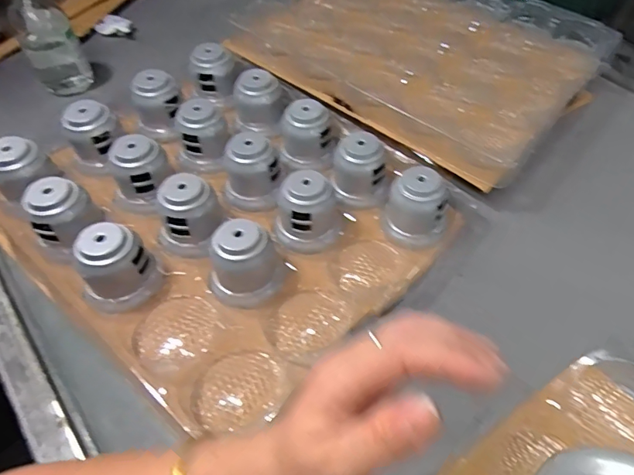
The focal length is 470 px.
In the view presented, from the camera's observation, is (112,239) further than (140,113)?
No

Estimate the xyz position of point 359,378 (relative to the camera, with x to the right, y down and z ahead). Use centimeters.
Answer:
(1.9, 6.2, 20.7)

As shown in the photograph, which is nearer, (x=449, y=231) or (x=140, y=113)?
(x=449, y=231)

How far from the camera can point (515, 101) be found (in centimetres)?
70.9

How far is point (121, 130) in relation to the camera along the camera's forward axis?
27.45 inches

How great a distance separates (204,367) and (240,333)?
0.052 meters

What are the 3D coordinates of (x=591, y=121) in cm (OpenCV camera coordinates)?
(49.1, -20.8, 80.5)

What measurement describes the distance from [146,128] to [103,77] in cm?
20.5

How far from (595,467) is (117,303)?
0.514 meters

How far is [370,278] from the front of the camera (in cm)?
58.0

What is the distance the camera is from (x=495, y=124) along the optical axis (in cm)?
68.6

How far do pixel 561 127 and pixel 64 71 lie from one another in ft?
2.814

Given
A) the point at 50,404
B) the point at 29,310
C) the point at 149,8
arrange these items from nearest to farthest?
the point at 50,404
the point at 29,310
the point at 149,8

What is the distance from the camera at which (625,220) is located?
0.723 meters

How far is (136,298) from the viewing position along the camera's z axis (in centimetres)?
57.4

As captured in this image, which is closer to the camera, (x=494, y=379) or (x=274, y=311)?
(x=494, y=379)

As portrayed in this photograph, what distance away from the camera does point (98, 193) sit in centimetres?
72.0

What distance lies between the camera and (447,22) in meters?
0.871

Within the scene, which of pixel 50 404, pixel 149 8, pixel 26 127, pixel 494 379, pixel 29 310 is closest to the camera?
pixel 494 379

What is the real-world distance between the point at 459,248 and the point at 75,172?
0.556 metres

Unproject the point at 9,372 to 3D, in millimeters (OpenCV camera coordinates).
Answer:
(-334, 148, 543)

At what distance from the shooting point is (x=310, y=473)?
20.7cm

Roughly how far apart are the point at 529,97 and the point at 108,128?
0.625 m
